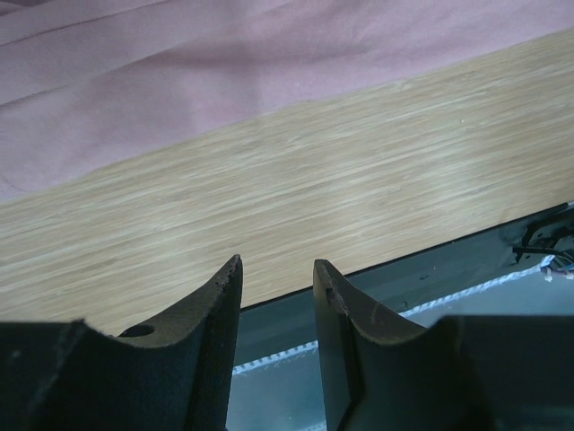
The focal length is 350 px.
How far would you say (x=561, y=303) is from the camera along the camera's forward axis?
579mm

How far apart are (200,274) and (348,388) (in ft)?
0.781

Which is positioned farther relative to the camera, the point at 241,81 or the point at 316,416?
the point at 316,416

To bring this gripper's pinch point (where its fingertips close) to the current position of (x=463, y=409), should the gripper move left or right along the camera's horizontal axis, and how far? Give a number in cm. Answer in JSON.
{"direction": "right", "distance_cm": 2.1}

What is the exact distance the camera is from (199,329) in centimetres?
7.1

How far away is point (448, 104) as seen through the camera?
0.791 feet

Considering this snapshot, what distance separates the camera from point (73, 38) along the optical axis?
146 millimetres

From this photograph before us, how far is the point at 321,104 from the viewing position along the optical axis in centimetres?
21.6

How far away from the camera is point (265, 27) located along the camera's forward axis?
0.174 meters

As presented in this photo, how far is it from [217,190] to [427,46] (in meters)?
0.154

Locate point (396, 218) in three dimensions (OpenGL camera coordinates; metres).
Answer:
(0.097, -0.001, -0.313)

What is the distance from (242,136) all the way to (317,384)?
44.6 cm

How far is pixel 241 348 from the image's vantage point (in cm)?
39.3

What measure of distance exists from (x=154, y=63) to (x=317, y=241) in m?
0.188

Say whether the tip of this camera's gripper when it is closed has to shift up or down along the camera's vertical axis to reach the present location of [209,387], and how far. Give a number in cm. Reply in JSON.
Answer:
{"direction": "down", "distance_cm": 1.8}

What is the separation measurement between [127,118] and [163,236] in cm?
9.4

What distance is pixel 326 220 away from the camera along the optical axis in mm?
289

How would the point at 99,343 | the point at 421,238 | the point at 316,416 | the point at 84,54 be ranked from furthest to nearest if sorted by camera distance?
the point at 316,416 > the point at 421,238 > the point at 84,54 > the point at 99,343

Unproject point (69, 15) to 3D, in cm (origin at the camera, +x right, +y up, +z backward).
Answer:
(-8.9, 8.2, -14.2)

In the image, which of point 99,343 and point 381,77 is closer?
point 99,343

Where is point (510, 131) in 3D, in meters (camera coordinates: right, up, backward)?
(0.176, 0.068, -0.276)

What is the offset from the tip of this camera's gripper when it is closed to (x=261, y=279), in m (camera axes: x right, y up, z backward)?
(-0.021, -0.038, -0.172)

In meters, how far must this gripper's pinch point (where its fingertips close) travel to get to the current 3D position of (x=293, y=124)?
0.104

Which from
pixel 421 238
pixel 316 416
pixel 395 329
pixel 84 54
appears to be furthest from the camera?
pixel 316 416

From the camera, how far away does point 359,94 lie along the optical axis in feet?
0.716

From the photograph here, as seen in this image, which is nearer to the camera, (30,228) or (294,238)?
(30,228)

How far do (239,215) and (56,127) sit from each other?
0.404 ft
